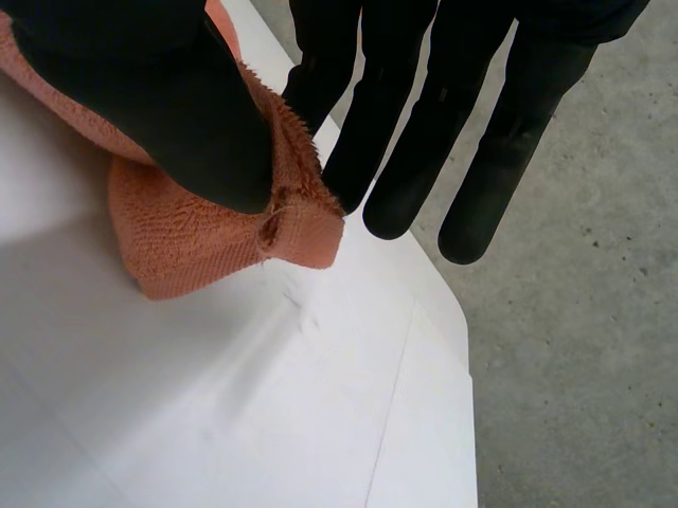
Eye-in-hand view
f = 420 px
- pixel [352, 430] camera depth: 26 centimetres
- measured depth of pixel [233, 422]: 19 centimetres
- camera depth of pixel [101, 272]: 18 centimetres
